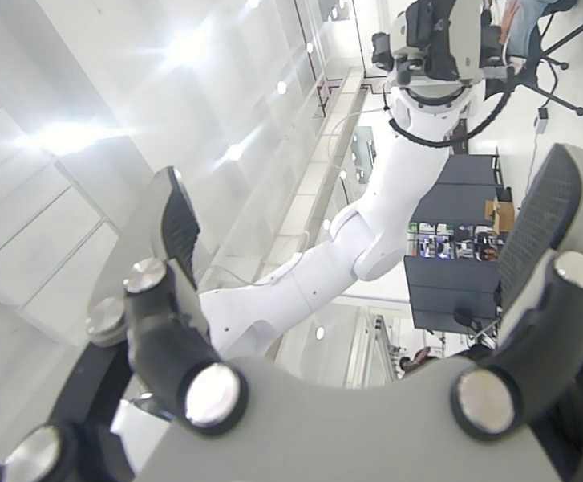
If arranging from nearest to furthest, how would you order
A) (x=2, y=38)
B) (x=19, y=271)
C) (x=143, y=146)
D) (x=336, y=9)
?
1. (x=2, y=38)
2. (x=19, y=271)
3. (x=143, y=146)
4. (x=336, y=9)

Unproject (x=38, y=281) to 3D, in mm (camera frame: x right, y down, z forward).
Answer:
(-1981, 230, 3475)

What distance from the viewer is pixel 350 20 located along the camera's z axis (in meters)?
5.477

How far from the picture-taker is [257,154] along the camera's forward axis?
510.3 centimetres

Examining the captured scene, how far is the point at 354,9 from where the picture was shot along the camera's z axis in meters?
5.216

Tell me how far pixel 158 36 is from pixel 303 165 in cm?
299.9

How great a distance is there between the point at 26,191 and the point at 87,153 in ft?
1.702

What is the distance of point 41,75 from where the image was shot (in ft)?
10.100

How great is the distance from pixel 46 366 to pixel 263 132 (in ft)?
10.722

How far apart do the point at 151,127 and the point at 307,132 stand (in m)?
2.819

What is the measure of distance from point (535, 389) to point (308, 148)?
6181 mm

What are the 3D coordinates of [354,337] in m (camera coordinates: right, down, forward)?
(0.941, 1.279, 5.508)

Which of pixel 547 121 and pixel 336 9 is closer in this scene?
pixel 547 121

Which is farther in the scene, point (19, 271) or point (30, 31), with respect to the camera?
point (19, 271)

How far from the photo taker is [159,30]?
3.561m

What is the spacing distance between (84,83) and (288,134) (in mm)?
2885

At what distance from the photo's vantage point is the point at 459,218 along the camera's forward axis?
185.06 inches

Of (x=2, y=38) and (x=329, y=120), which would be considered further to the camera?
(x=329, y=120)

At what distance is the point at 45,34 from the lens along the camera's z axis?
2.928m

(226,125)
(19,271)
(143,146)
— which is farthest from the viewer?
(226,125)

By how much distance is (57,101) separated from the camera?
10.544 ft

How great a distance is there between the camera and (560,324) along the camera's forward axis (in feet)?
0.212

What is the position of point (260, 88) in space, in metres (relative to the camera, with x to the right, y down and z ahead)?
(-0.441, -2.127, 4.773)
